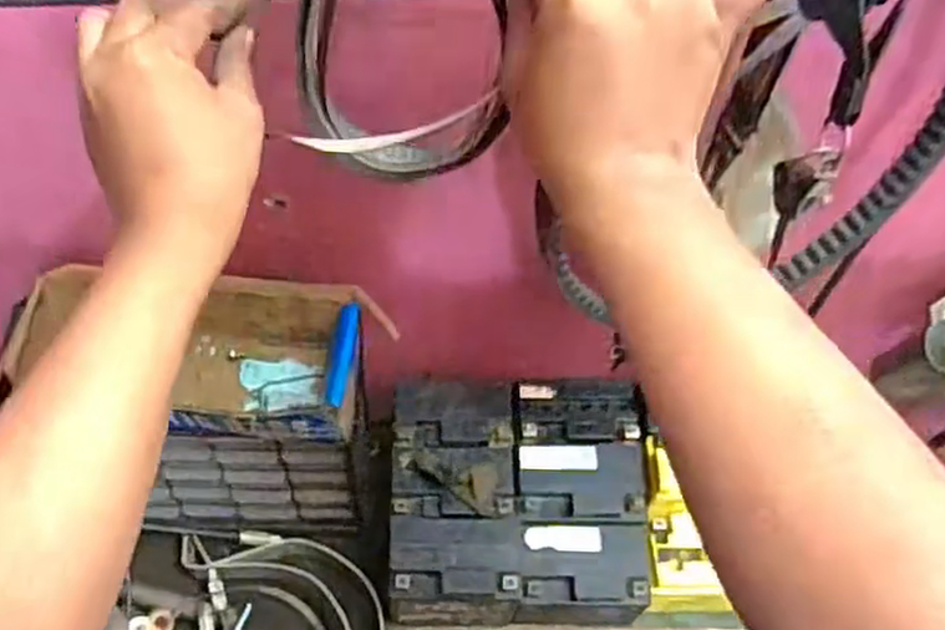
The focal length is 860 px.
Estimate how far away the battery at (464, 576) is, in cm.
76.2
